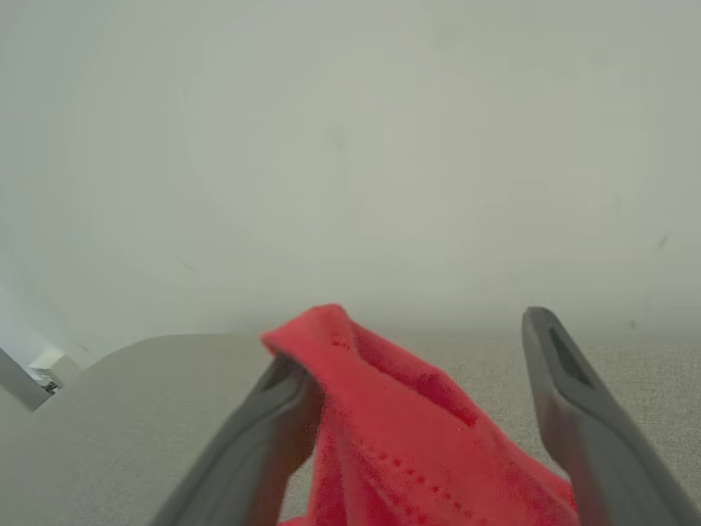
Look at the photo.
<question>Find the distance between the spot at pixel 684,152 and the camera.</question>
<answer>12.6 in</answer>
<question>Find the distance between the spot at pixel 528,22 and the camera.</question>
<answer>13.2 in</answer>
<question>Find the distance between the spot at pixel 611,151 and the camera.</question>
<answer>13.7 in</answer>
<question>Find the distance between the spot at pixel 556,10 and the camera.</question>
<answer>12.7 in</answer>
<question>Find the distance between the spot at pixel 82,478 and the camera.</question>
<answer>15.7 in</answer>
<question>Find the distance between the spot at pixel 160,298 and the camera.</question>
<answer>30.1 in</answer>
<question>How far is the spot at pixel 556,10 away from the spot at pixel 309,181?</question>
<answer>10.8 in</answer>
